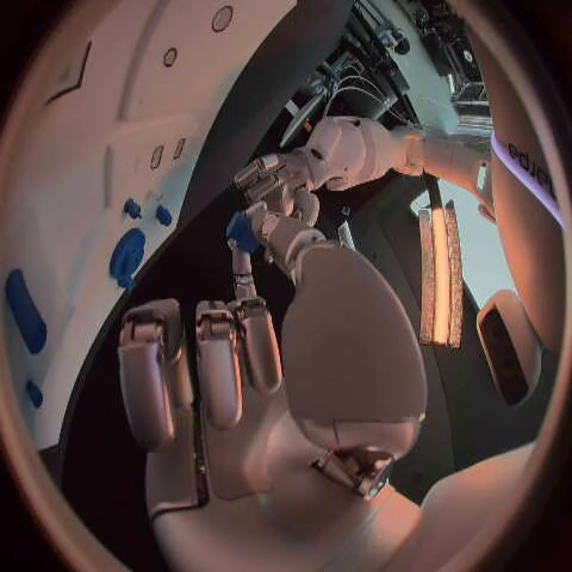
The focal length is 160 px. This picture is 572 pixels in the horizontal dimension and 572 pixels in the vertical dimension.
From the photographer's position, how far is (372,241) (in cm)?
190.0

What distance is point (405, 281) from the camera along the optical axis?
1340 millimetres

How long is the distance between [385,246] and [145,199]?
6.977 feet

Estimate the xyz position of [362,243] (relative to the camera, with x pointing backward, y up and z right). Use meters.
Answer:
(-2.041, 0.471, 1.120)

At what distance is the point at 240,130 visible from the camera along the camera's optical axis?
0.283 metres

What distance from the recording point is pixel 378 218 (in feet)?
6.358

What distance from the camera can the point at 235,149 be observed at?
0.348m

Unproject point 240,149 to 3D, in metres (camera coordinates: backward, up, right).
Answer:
(-0.385, 0.312, -0.122)

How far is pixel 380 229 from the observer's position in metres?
1.839

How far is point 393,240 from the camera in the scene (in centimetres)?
161.6

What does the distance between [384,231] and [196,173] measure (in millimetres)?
2165

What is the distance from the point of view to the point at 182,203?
261mm

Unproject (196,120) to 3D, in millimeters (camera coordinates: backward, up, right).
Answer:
(-132, 154, -101)

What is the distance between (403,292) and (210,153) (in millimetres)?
1741

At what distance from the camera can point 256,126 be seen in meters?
0.362

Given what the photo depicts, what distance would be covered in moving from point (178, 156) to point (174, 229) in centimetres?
18.6
